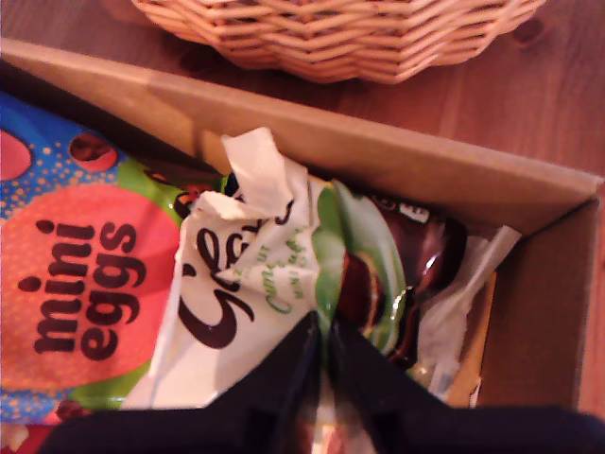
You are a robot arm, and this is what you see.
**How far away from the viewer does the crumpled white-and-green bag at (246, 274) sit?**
127 mm or so.

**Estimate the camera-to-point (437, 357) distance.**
Maybe 142 mm.

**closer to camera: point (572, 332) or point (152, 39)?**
Point (572, 332).

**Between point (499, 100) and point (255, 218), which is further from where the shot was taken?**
Point (499, 100) is deeper.

